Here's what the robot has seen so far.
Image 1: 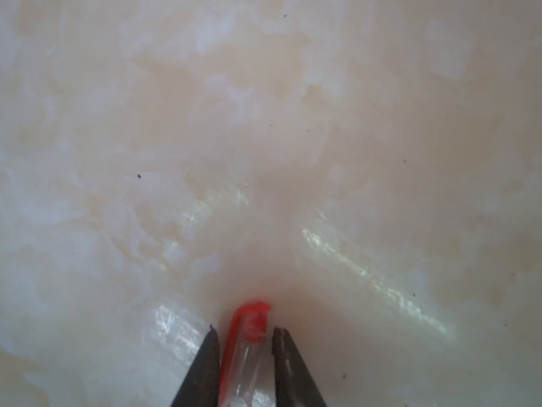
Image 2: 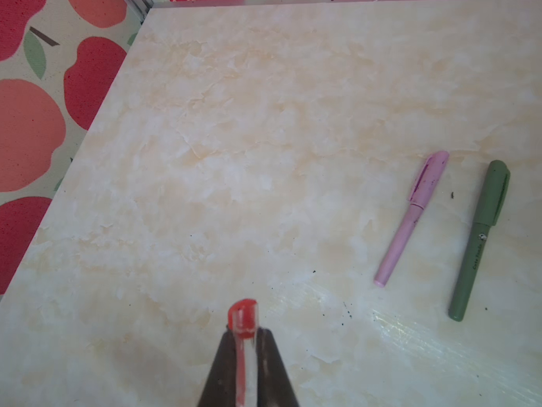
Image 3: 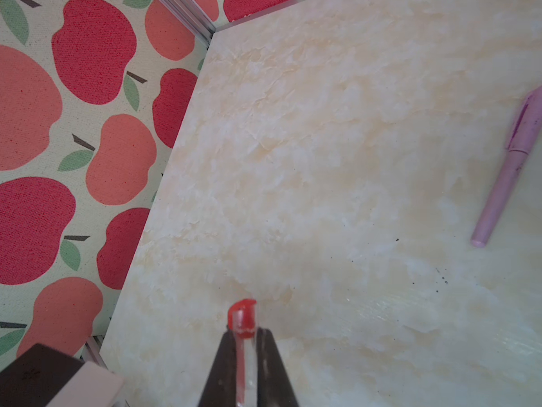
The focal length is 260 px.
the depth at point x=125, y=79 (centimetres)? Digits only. 52.1
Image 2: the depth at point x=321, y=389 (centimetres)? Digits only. 25.7
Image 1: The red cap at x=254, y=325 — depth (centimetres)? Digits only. 9.8
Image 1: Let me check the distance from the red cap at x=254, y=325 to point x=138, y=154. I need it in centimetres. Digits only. 7.5
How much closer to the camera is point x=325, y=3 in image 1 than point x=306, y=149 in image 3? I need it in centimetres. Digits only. 27.3
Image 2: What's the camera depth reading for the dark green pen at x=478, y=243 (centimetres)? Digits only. 24.5
